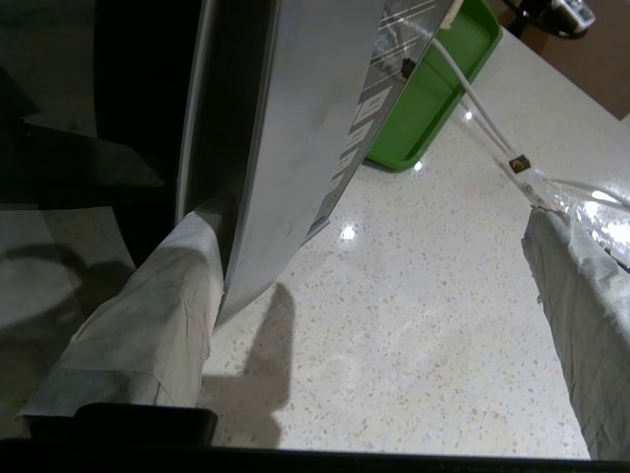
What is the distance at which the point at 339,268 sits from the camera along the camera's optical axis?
12.35 inches

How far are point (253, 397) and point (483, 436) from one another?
16.1 centimetres

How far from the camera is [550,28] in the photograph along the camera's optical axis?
126.1cm

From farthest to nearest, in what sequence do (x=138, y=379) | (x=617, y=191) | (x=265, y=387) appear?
1. (x=617, y=191)
2. (x=265, y=387)
3. (x=138, y=379)

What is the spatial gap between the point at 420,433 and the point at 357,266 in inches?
4.81

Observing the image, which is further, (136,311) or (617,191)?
(617,191)

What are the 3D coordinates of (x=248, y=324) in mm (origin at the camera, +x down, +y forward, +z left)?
(56, 273, 42)

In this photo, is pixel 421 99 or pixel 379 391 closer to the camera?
pixel 379 391

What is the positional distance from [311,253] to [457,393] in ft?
0.474

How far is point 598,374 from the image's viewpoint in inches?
3.36

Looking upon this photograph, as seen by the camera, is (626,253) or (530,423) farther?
(626,253)

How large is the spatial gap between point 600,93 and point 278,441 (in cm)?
170.6

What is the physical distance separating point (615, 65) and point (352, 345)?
1.611 meters

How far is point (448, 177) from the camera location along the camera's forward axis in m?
0.396

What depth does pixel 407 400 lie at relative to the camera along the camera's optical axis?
0.279 metres

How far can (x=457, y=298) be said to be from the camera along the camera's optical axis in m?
0.332

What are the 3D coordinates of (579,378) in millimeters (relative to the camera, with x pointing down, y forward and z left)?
(33, 93, -61)

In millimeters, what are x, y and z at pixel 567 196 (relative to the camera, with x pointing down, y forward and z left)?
(-41, 417, -260)

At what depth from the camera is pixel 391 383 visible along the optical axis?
28.1cm

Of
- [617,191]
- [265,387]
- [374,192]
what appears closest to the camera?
[265,387]

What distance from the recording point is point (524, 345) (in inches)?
12.97

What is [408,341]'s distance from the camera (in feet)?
0.986

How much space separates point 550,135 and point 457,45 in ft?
0.509
